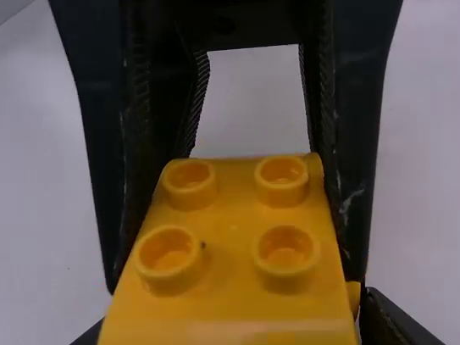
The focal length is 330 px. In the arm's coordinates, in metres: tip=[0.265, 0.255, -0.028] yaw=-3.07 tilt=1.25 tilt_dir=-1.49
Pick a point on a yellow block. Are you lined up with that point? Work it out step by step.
Yellow block: pixel (230, 297)
Going straight down, the gripper lands at: (257, 308)
Offset right in the image ≈ -0.002 m
Offset up in the image ≈ -0.020 m, ignoring height (the point only appears above the landing spot because of the viewpoint)
Image right, in the arm's axes = (cos(yaw), sin(yaw)) = (cos(-3.07), sin(-3.07)) = (-0.997, -0.072)
Image up, in the arm's axes = (-sin(yaw), cos(yaw)) = (0.072, -0.997)
Move = offset right × image right + offset up × image up = -0.002 × (-0.997, -0.072) + (-0.020) × (0.072, -0.997) = (0.001, 0.020) m
Target = tip + move = (0.265, 0.255) + (0.001, 0.020) = (0.266, 0.275) m
Length of the move = √(0.001² + 0.020²) = 0.02002 m
Lined up (within 0.02 m)? 0.02002 ≥ 0.02, so no
